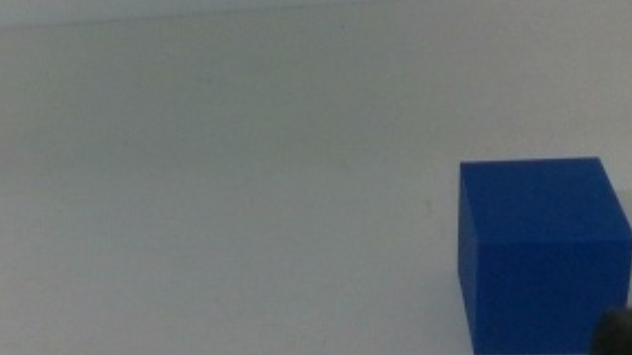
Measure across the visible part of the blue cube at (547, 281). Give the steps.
Real size ≈ 6.8 cm
Edge pixels: (544, 158), (550, 352)
Size in pixels = √((550 - 544)² + (352 - 158)²) = 194 px
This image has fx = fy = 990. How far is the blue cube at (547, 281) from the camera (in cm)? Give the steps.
Distance = focal length · real size / size in pixels = 990 · 6.8 / 194 = 34.7 cm
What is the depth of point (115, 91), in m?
0.56
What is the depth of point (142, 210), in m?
0.45
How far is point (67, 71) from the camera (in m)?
0.59
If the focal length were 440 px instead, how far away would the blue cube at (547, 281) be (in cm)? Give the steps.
Distance = focal length · real size / size in pixels = 440 · 6.8 / 194 = 15.4 cm
